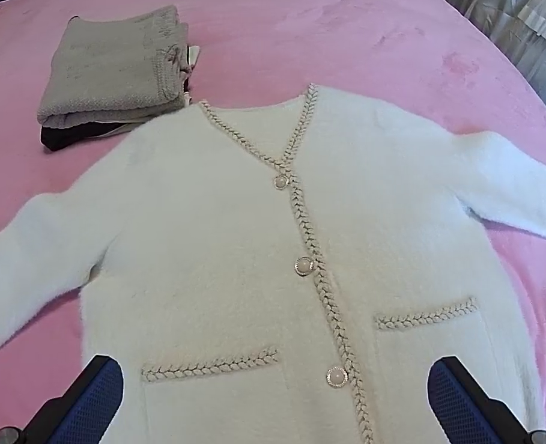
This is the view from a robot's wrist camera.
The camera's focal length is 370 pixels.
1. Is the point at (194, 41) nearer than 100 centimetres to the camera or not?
Yes
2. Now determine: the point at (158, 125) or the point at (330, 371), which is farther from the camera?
The point at (158, 125)
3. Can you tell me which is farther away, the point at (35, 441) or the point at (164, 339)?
The point at (164, 339)
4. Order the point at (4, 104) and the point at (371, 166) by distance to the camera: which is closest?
The point at (371, 166)
